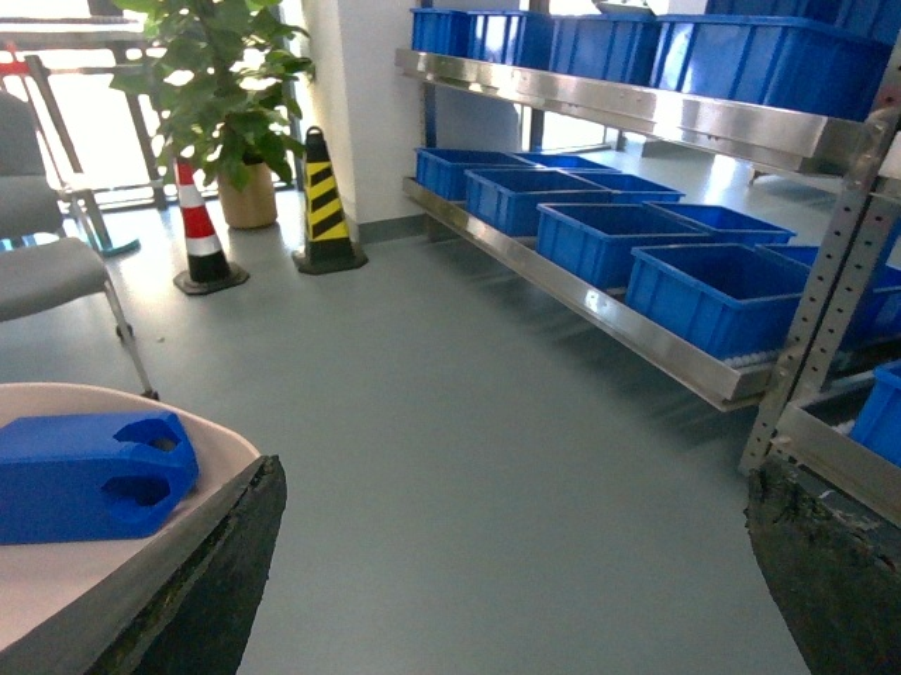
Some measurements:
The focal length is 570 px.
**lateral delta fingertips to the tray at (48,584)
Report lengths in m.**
About 0.181 meters to the left.

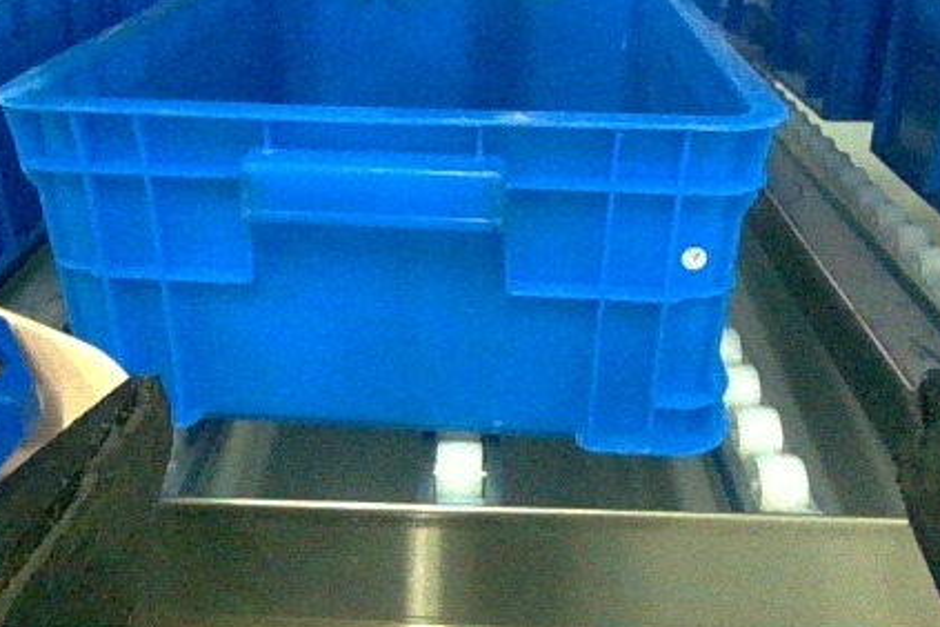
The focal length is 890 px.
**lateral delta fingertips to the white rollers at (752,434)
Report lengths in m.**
About 0.136 meters to the right.

